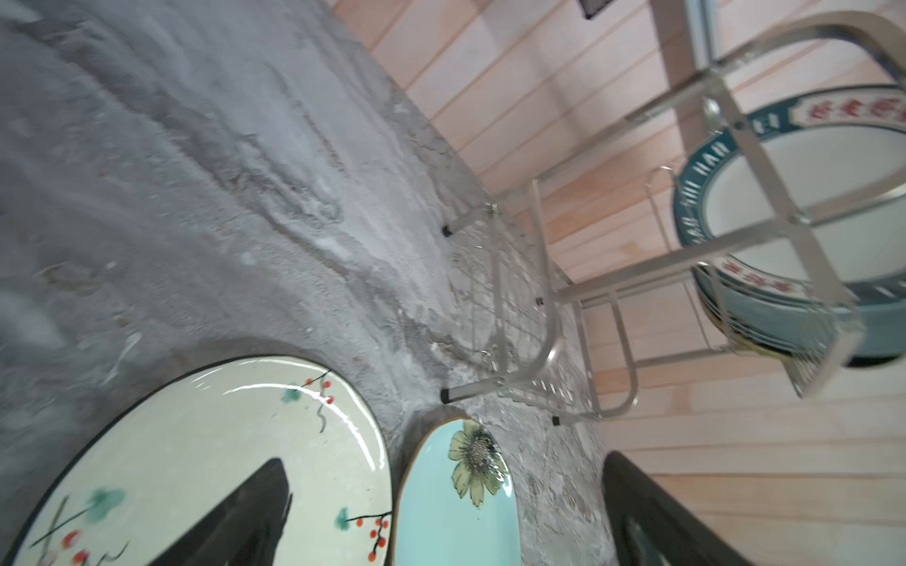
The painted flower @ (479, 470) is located 12.0 in from the end effector's fingertips.
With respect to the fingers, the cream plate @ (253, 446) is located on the left.
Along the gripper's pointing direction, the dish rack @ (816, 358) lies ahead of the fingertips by 7.4 in.
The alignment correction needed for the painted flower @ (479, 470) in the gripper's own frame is 1.6 in right and 9.7 in down.
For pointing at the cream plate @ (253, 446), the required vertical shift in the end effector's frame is down.
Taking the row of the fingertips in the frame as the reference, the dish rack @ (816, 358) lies above it.
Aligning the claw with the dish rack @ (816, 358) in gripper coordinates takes 14.5 in right and 4.4 in down.
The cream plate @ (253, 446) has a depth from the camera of 8.1 in.
